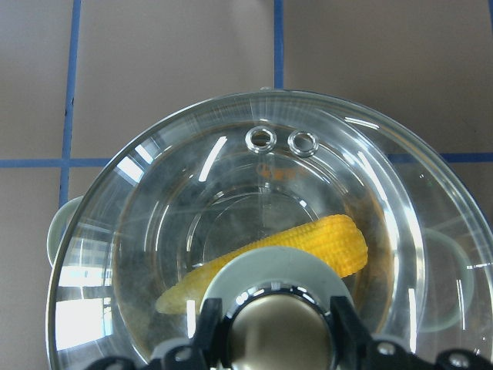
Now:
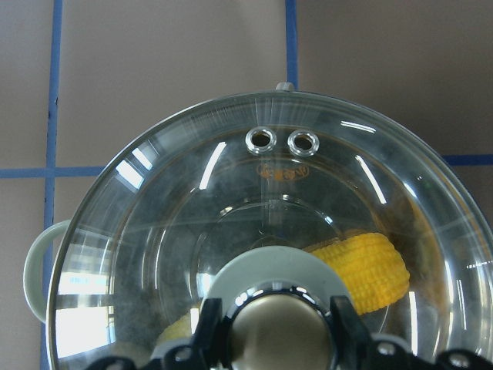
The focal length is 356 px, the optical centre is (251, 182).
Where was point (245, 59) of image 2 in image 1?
[238, 63]
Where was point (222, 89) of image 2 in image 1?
[217, 89]
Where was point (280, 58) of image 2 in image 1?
[268, 62]
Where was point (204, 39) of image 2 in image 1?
[202, 46]
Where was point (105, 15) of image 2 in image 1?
[116, 25]
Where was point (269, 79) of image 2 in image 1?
[259, 80]
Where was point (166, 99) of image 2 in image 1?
[168, 98]
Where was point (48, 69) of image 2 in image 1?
[65, 73]
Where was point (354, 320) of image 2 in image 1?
on the gripper
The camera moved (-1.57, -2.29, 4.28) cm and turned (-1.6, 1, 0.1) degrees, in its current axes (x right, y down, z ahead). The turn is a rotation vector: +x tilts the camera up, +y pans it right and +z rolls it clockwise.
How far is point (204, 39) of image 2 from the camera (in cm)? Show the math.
Match in image 1: (202, 46)
Lens distortion: small
With the camera's turn undone = (202, 46) rotated by (1.6, -1, -0.1) degrees = (195, 34)
Disparity in x = 195 - 204 = -9 px, too small to triangulate
Depth by eye ≈ 35.6 cm
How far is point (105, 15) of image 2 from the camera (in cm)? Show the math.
Match in image 1: (116, 25)
Lens distortion: small
With the camera's turn undone = (116, 25) rotated by (1.6, -1, -0.1) degrees = (107, 12)
Disparity in y = 12 - 15 = -3 px, too small to triangulate
Depth by eye ≈ 36.7 cm
